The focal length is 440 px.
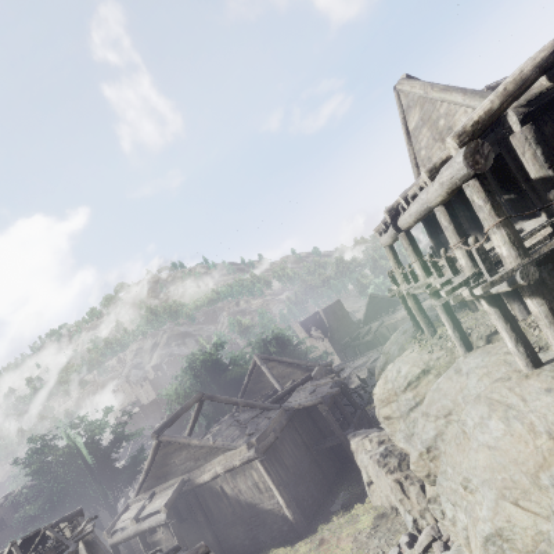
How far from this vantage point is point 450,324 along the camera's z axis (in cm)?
1488

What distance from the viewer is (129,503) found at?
79.3 ft

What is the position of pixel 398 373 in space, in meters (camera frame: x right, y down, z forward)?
(4.74, 3.92, 18.05)

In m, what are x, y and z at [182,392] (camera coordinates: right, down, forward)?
(-10.28, 12.47, 45.96)

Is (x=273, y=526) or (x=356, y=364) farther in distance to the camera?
(x=356, y=364)

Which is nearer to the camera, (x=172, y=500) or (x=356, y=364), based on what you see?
(x=172, y=500)

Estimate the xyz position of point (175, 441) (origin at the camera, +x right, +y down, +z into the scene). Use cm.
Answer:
(-543, 869, 2251)

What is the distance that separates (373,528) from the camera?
1759cm

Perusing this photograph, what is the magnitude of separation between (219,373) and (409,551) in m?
33.4

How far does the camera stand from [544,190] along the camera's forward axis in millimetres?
10471

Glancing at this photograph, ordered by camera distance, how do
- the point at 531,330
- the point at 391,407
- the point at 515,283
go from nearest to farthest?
the point at 515,283
the point at 531,330
the point at 391,407

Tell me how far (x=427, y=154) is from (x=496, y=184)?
15.2 ft

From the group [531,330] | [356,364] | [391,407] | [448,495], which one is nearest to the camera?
[448,495]

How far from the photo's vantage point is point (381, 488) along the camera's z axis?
648 inches

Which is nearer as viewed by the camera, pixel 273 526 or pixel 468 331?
pixel 468 331

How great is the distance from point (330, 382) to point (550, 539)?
71.4ft

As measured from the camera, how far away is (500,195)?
1300 centimetres

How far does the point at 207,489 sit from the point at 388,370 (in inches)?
452

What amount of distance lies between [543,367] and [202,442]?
16638 millimetres

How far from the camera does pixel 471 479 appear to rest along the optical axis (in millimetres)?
9796

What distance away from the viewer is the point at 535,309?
8337mm

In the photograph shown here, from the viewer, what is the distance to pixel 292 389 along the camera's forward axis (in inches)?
1164

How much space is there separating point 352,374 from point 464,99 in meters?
34.1
